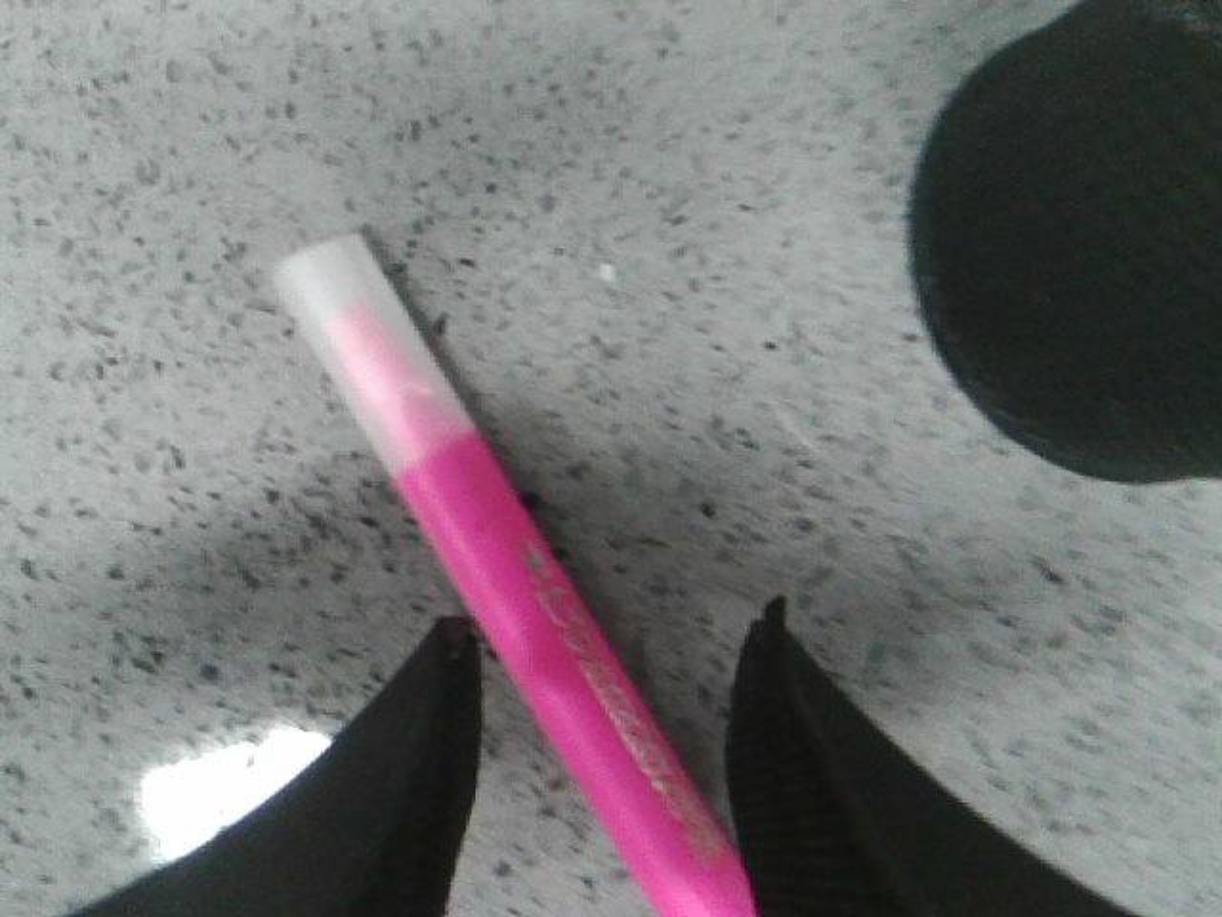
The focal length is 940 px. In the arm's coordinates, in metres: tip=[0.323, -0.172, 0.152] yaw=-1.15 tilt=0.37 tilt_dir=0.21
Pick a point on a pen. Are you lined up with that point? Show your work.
Pen: pixel (516, 612)
Where the gripper would land: (589, 638)
Error right in the picture ≈ -0.011 m
Error up in the picture ≈ 0.004 m
Picture right, in the arm's axes = (cos(yaw), sin(yaw)) = (cos(-1.15), sin(-1.15)) = (0.408, -0.913)
Picture up, in the arm's axes = (-sin(yaw), cos(yaw)) = (0.913, 0.408)
Move = error right × picture right + error up × picture up = -0.011 × (0.408, -0.913) + 0.004 × (0.913, 0.408) = (-0.001, 0.012) m
Goal = tip + move = (0.323, -0.172) + (-0.001, 0.012) = (0.322, -0.160) m
Length of the move = √((-0.001)² + 0.012²) = 0.012 m
Lined up (within 0.02 m)? 0.012 < 0.02, so yes
